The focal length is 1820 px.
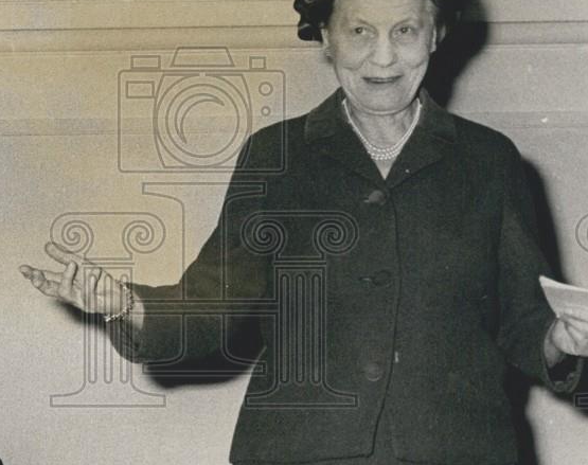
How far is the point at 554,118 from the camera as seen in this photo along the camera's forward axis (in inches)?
199

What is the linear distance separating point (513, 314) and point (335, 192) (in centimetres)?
56

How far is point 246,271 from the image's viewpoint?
4788mm

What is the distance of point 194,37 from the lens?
5.03m

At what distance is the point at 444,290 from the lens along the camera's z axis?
4747mm

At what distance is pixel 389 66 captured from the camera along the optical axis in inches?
187

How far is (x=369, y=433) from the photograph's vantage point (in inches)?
184

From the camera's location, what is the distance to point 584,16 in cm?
506

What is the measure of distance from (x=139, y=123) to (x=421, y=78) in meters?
0.79

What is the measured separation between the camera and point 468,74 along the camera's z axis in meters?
5.05

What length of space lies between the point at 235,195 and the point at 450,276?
615 millimetres

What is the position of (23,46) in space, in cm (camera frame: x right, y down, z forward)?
(-75, -52, 505)

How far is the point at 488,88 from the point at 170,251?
0.99 m

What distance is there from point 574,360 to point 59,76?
1609 mm

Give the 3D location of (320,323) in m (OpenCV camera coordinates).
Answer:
(0.07, 0.24, 4.75)

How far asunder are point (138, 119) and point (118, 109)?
66mm

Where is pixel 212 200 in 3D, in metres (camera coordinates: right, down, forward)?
(-0.22, -0.09, 5.00)

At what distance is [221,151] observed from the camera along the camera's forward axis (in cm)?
499
